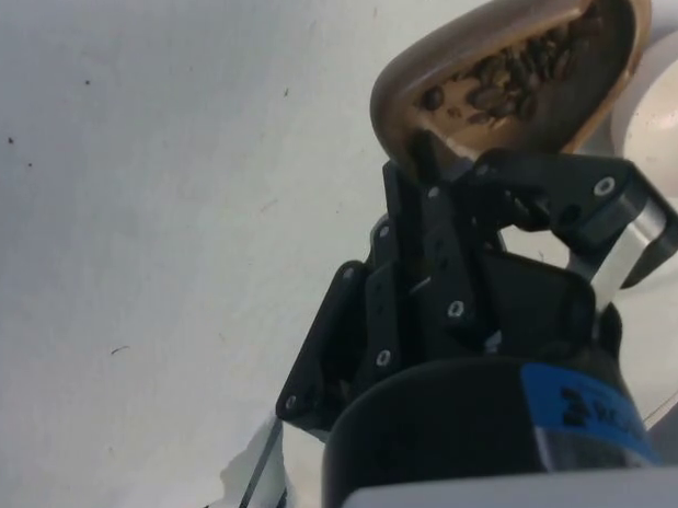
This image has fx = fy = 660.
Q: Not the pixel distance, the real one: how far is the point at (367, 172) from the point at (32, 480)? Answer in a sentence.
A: I'd say 42.1cm.
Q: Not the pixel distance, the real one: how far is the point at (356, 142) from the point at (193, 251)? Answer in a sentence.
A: I'd say 14.0cm.
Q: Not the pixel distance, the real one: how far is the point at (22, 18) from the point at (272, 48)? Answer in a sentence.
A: I'd say 13.5cm.
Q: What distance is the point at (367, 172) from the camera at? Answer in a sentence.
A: I'd estimate 46.3cm.
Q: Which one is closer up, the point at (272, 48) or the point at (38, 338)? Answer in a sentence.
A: The point at (272, 48) is closer.
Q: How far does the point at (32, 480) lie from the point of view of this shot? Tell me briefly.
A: About 60.4cm.
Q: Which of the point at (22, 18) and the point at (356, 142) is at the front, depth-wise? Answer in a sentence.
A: That's the point at (22, 18).
